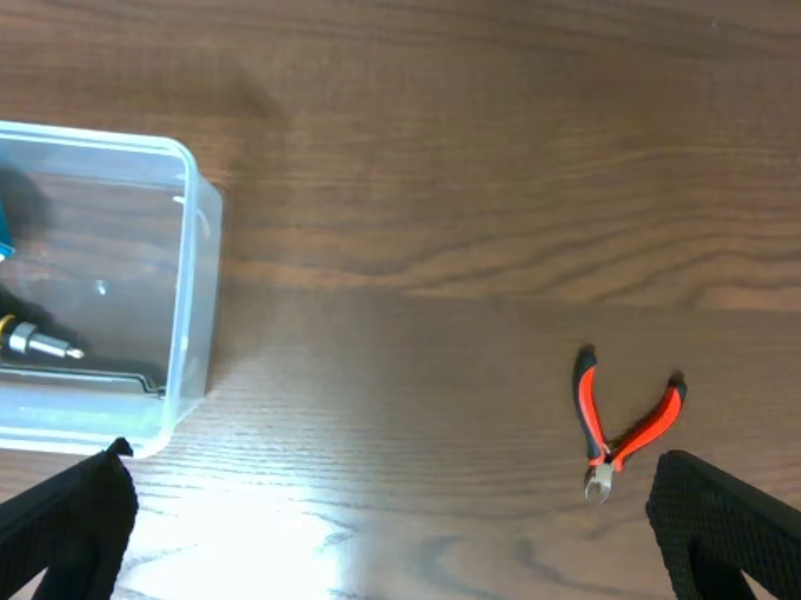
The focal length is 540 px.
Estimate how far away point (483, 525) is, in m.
0.409
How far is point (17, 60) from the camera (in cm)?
40.8
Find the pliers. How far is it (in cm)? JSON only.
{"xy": [609, 457], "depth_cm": 40.5}
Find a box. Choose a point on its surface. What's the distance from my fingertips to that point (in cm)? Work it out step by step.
Where the fingertips would meet: at (386, 496), depth ~ 9.5 cm
Box: at (112, 202), depth ~ 40.7 cm
Ahead = object depth - fingertip depth = 40.7 - 9.5 = 31.2 cm
Right of the fingertips ~ -20.7 cm
Down from the fingertips ~ -10.7 cm
Straight-line distance = sqrt(ahead**2 + right**2 + down**2) = sqrt(31.2**2 + (-20.7)**2 + (-10.7)**2) = 38.9 cm
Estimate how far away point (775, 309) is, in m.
0.413
